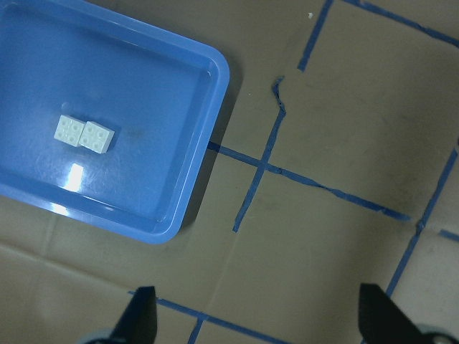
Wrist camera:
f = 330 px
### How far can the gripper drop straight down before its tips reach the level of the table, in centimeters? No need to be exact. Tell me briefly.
The drop is 30 cm.

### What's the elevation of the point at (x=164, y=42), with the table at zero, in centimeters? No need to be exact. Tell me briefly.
Its height is 3 cm.

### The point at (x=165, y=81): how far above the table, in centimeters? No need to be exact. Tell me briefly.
Its height is 0 cm.

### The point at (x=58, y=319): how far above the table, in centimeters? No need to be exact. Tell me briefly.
It's 0 cm up.

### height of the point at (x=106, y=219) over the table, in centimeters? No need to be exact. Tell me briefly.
It's 3 cm up.

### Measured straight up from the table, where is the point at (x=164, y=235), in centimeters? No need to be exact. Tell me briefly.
Its height is 3 cm.

